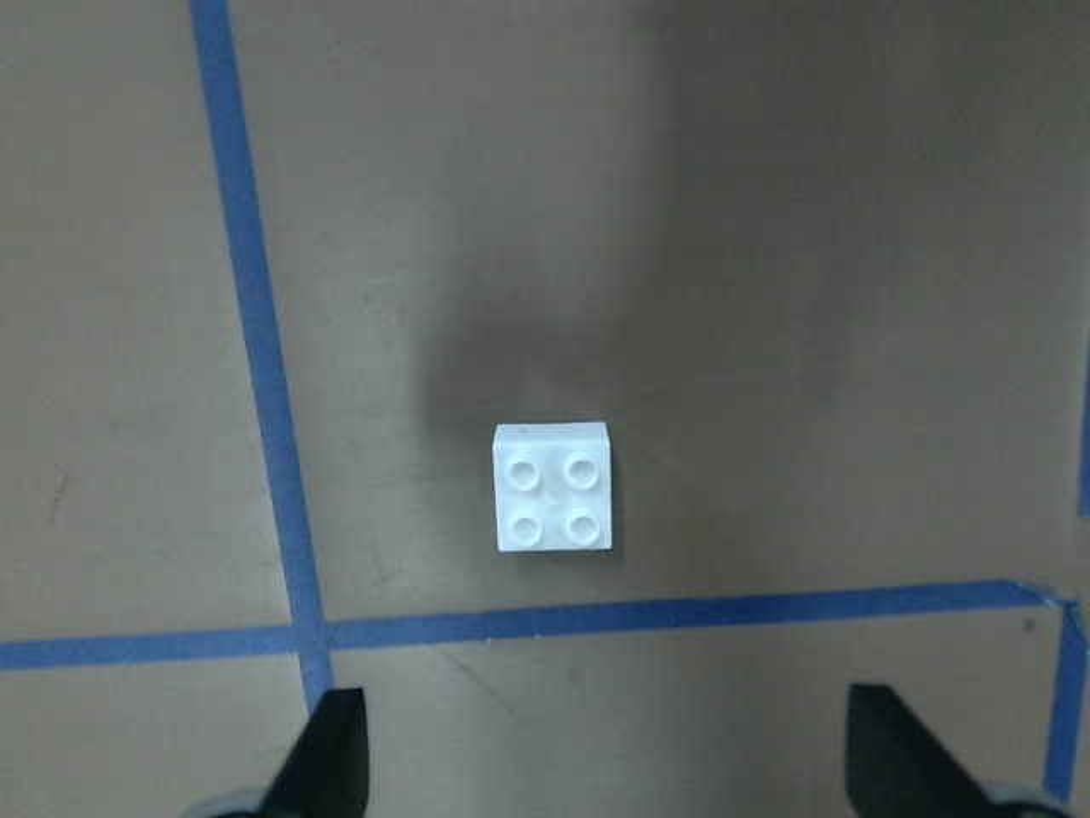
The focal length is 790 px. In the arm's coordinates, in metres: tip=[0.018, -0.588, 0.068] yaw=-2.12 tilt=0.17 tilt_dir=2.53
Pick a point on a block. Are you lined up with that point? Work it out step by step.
Block: pixel (550, 467)
Going straight down, the gripper lands at: (596, 557)
Error right in the picture ≈ -0.012 m
Error up in the picture ≈ 0.025 m
Picture right, in the arm's axes = (cos(yaw), sin(yaw)) = (cos(-2.12), sin(-2.12)) = (-0.522, -0.853)
Picture up, in the arm's axes = (-sin(yaw), cos(yaw)) = (0.853, -0.522)
Move = error right × picture right + error up × picture up = -0.012 × (-0.522, -0.853) + 0.025 × (0.853, -0.522) = (0.028, -0.003) m
New position = tip + move = (0.018, -0.588) + (0.028, -0.003) = (0.046, -0.591) m
Distance to move = √(0.028² + (-0.003)²) = 0.028 m
Lined up (within 0.02 m)? 0.028 ≥ 0.02, so no
